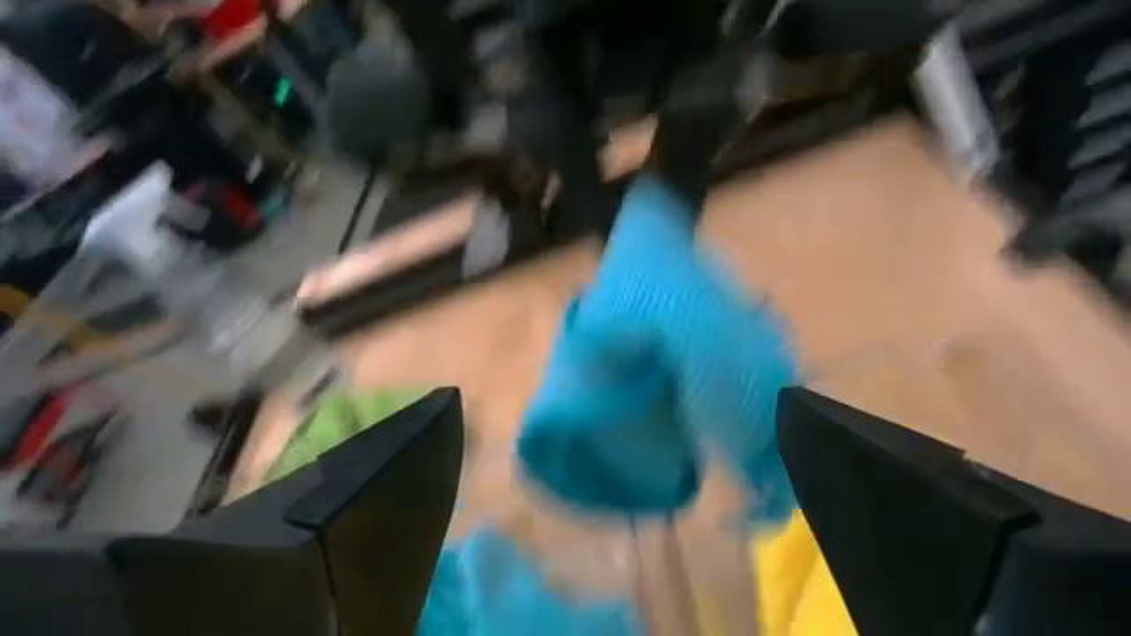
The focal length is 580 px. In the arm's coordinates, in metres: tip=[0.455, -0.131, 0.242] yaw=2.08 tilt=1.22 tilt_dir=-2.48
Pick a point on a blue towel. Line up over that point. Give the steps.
Blue towel: at (668, 371)
Spot straight below the gripper: below the image
Offset right in the image ≈ 0.007 m
Offset up in the image ≈ 0.029 m
Image right, in the arm's axes = (cos(yaw), sin(yaw)) = (cos(2.08), sin(2.08)) = (-0.487, 0.873)
Image up, in the arm's axes = (-sin(yaw), cos(yaw)) = (-0.873, -0.487)
Move = offset right · image right + offset up · image up = 0.007 · (-0.487, 0.873) + 0.029 · (-0.873, -0.487) = (-0.029, -0.008) m
Target = tip + move = (0.455, -0.131) + (-0.029, -0.008) = (0.426, -0.139) m
Distance to move = √((-0.029)² + (-0.008)²) = 0.030 m
Lined up before the move (within 0.02 m)? 0.030 ≥ 0.02, so no
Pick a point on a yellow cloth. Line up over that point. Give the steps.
Yellow cloth: at (803, 610)
Spot straight below the gripper: below the image
Offset right in the image ≈ 0.016 m
Offset up in the image ≈ 0.027 m
Image right, in the arm's axes = (cos(yaw), sin(yaw)) = (cos(2.08), sin(2.08)) = (-0.487, 0.873)
Image up, in the arm's axes = (-sin(yaw), cos(yaw)) = (-0.873, -0.487)
Move = offset right · image right + offset up · image up = 0.016 · (-0.487, 0.873) + 0.027 · (-0.873, -0.487) = (-0.031, 0.001) m
Target = tip + move = (0.455, -0.131) + (-0.031, 0.001) = (0.424, -0.130) m
Distance to move = √((-0.031)² + 0.001²) = 0.031 m
Lined up before the move (within 0.02 m)? 0.031 ≥ 0.02, so no
